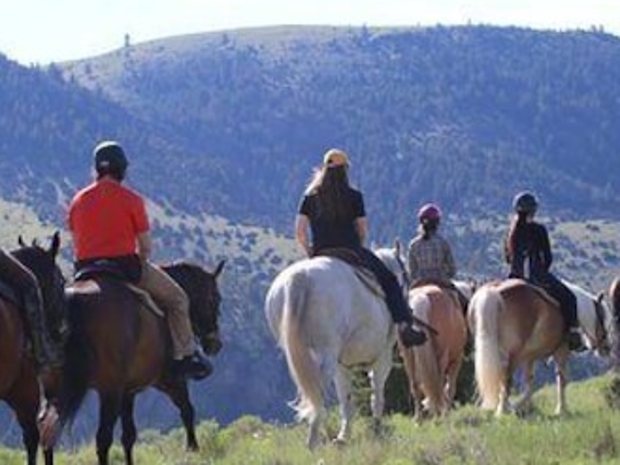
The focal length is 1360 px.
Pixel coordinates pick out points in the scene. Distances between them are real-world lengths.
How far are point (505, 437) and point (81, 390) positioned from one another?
4427mm

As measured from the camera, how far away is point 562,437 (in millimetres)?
14001

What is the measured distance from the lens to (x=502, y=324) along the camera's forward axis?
18703 mm

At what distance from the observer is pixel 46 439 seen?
1388 cm

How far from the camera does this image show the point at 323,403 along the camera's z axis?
52.2 feet

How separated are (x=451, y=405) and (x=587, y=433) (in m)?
7.26

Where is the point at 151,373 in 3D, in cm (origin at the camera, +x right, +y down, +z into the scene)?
(-167, 149, 1442)

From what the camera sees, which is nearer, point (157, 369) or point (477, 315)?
point (157, 369)

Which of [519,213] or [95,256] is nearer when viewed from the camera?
[95,256]

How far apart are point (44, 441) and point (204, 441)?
485cm

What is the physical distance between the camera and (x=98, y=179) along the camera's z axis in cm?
1443

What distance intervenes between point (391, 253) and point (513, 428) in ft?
21.5

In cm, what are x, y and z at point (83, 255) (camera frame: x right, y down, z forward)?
(-240, 24, 1454)

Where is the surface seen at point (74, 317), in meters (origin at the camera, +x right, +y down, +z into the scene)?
(-2.34, 0.84, 13.60)

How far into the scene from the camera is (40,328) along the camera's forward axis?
1234 cm

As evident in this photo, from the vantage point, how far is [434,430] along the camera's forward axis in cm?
1647

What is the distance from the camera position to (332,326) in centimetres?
1567

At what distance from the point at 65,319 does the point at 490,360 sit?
23.6 ft

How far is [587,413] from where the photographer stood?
16.9 meters

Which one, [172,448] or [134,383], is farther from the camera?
[172,448]

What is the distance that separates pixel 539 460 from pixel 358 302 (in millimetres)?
3637
